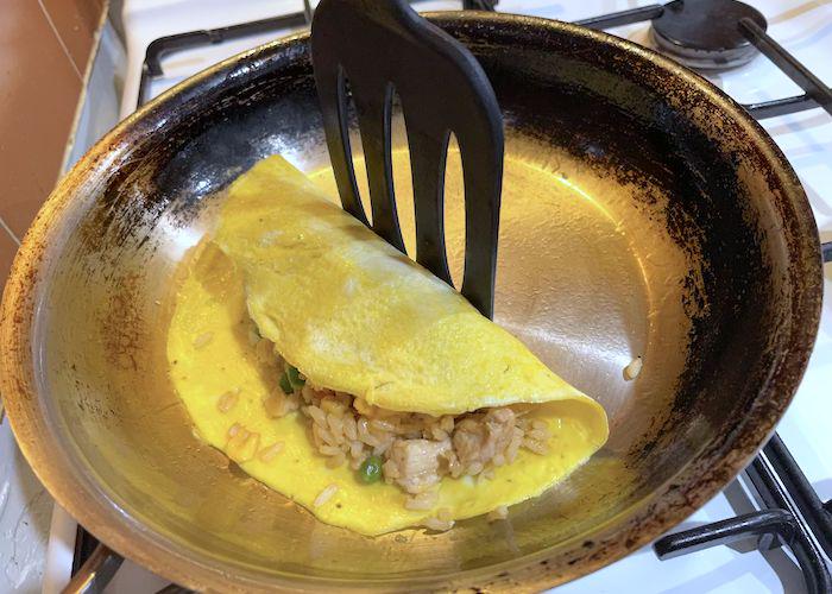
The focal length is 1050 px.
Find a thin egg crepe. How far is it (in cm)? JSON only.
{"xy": [357, 356], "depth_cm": 35.0}
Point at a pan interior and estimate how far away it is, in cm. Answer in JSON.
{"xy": [563, 289], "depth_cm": 39.8}
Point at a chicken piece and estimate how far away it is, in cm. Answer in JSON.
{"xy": [417, 462], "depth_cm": 34.8}
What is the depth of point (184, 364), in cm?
39.4
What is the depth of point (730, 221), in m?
0.372
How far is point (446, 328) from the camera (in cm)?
35.0
